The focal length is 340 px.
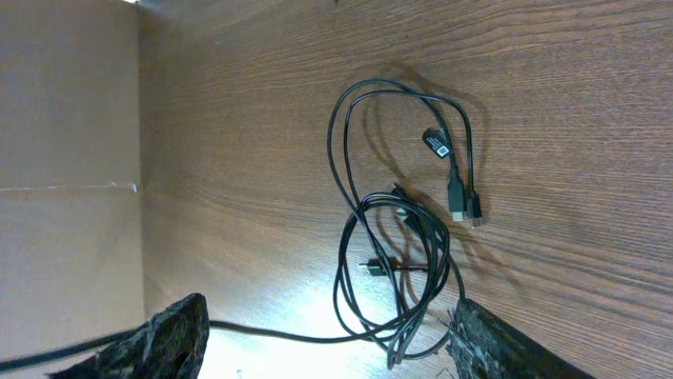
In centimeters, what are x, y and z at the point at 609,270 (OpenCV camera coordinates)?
(16.8, 5.0, 20.6)

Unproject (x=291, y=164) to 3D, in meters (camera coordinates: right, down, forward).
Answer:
(-0.050, -0.029, 0.412)

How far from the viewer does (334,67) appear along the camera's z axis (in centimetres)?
35.7

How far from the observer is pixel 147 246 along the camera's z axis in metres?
0.788

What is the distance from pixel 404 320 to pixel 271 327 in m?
0.233

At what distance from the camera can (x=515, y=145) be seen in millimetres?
239

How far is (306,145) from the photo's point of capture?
0.392 meters

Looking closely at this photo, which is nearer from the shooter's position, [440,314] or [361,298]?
[440,314]

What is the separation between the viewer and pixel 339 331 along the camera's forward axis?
0.370 m

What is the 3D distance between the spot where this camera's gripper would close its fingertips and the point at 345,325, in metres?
0.290

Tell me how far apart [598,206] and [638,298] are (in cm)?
5.6

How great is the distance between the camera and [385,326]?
1.026 ft

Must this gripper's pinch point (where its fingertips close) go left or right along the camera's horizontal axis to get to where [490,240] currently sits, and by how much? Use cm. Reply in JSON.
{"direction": "right", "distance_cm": 11.8}

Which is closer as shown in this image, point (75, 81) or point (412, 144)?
point (412, 144)

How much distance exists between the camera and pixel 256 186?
469 millimetres

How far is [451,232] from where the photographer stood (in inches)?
10.84

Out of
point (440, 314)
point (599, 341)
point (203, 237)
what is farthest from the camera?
point (203, 237)

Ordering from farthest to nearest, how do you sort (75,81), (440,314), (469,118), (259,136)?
(75,81)
(259,136)
(440,314)
(469,118)

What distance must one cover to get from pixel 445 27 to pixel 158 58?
63.8 cm

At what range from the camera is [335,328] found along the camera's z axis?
0.372 meters

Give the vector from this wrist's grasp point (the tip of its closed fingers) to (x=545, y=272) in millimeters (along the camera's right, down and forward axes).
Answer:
(144, 22, 135)

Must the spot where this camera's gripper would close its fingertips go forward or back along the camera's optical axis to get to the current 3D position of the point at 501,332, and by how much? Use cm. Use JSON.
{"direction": "back", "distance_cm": 2.3}

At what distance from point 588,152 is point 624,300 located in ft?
0.299

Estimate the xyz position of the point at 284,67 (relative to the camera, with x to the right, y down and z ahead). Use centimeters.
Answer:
(-6.0, -14.7, 41.6)

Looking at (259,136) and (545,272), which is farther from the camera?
(259,136)

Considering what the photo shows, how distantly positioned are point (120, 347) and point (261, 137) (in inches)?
16.02

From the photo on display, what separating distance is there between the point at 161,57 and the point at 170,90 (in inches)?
3.38
